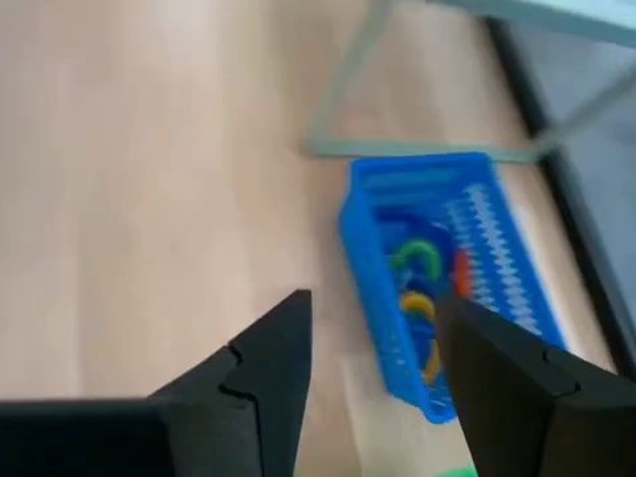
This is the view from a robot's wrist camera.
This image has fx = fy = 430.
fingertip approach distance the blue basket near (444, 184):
214 millimeters.
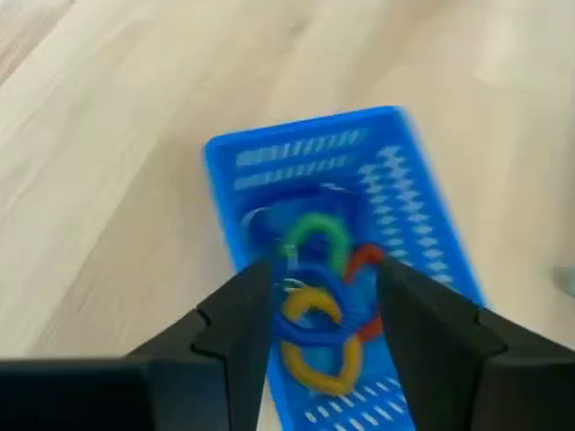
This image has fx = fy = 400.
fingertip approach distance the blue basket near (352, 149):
133 millimeters.
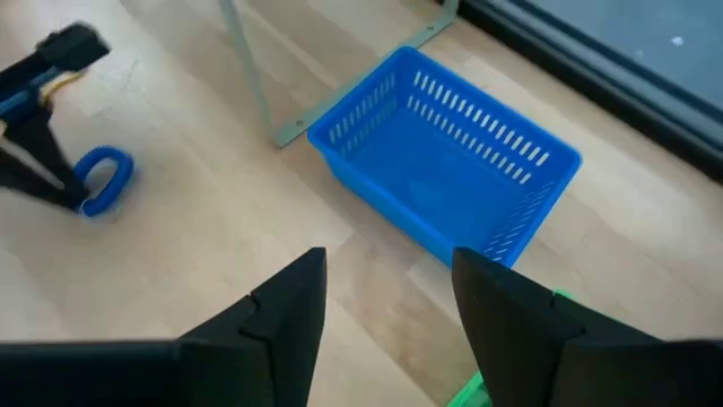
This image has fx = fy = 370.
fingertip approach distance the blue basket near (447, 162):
198 millimeters.
